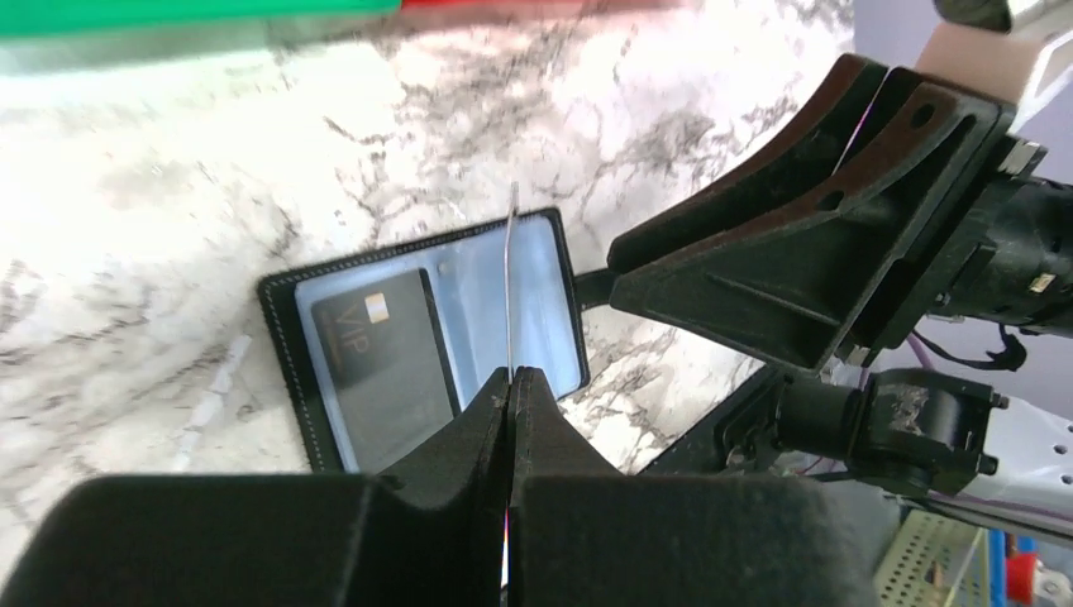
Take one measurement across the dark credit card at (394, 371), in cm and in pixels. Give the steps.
Physical size ≈ 5.1 cm
Edges: (334, 388), (447, 357)
Size in pixels = sqrt((447 - 334)^2 + (388 - 357)^2) = 117 px
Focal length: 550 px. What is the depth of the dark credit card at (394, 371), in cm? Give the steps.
Distance = focal length * physical size / size in pixels = 550 * 5.1 / 117 = 24.0 cm
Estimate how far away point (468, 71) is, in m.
0.259
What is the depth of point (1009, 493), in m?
0.352
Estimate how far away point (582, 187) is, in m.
0.313
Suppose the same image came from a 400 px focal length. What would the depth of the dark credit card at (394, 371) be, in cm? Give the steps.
Distance = focal length * physical size / size in pixels = 400 * 5.1 / 117 = 17.4 cm
